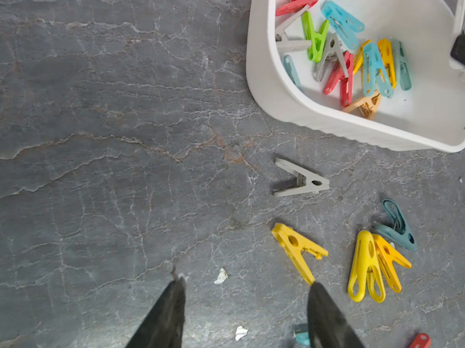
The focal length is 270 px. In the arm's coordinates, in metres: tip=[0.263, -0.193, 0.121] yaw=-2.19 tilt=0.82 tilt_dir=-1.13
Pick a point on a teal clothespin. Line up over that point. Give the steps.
Teal clothespin: pixel (402, 70)
Spot straight below the gripper: (168, 248)
Offset right in the picture ≈ 0.267 m
Offset up in the picture ≈ 0.178 m
Picture right, in the arm's axes = (cos(yaw), sin(yaw)) = (cos(-2.19), sin(-2.19)) = (-0.580, -0.814)
Picture up, in the arm's axes = (-sin(yaw), cos(yaw)) = (0.814, -0.580)
Move = offset right × picture right + offset up × picture up = 0.267 × (-0.580, -0.814) + 0.178 × (0.814, -0.580) = (-0.010, -0.321) m
New position = tip + move = (0.263, -0.193) + (-0.010, -0.321) = (0.253, -0.514) m
Length of the move = √((-0.010)² + (-0.321)²) = 0.321 m
Already lined up (within 0.02 m)? 0.321 ≥ 0.02, so no
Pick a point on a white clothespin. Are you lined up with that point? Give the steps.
White clothespin: pixel (311, 182)
Spot straight below the gripper: (168, 248)
Offset right in the picture ≈ 0.122 m
Offset up in the picture ≈ 0.046 m
Picture right, in the arm's axes = (cos(yaw), sin(yaw)) = (cos(-2.19), sin(-2.19)) = (-0.580, -0.814)
Picture up, in the arm's axes = (-sin(yaw), cos(yaw)) = (0.814, -0.580)
Move = offset right × picture right + offset up × picture up = 0.122 × (-0.580, -0.814) + 0.046 × (0.814, -0.580) = (-0.033, -0.126) m
New position = tip + move = (0.263, -0.193) + (-0.033, -0.126) = (0.230, -0.319) m
Length of the move = √((-0.033)² + (-0.126)²) = 0.130 m
Lined up (within 0.02 m)? 0.130 ≥ 0.02, so no
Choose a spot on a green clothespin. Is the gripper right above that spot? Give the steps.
Green clothespin: pixel (317, 39)
Spot straight below the gripper: (168, 248)
Offset right in the picture ≈ 0.134 m
Offset up in the picture ≈ 0.181 m
Picture right, in the arm's axes = (cos(yaw), sin(yaw)) = (cos(-2.19), sin(-2.19)) = (-0.580, -0.814)
Picture up, in the arm's axes = (-sin(yaw), cos(yaw)) = (0.814, -0.580)
Move = offset right × picture right + offset up × picture up = 0.134 × (-0.580, -0.814) + 0.181 × (0.814, -0.580) = (0.070, -0.214) m
New position = tip + move = (0.263, -0.193) + (0.070, -0.214) = (0.333, -0.407) m
Length of the move = √(0.070² + (-0.214)²) = 0.225 m
Lined up (within 0.02 m)? 0.225 ≥ 0.02, so no
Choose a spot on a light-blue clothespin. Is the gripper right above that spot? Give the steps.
Light-blue clothespin: pixel (347, 25)
Spot straight below the gripper: (168, 248)
Offset right in the picture ≈ 0.175 m
Offset up in the picture ≈ 0.206 m
Picture right, in the arm's axes = (cos(yaw), sin(yaw)) = (cos(-2.19), sin(-2.19)) = (-0.580, -0.814)
Picture up, in the arm's axes = (-sin(yaw), cos(yaw)) = (0.814, -0.580)
Move = offset right × picture right + offset up × picture up = 0.175 × (-0.580, -0.814) + 0.206 × (0.814, -0.580) = (0.066, -0.262) m
New position = tip + move = (0.263, -0.193) + (0.066, -0.262) = (0.329, -0.455) m
Length of the move = √(0.066² + (-0.262)²) = 0.270 m
Lined up (within 0.02 m)? 0.270 ≥ 0.02, so no
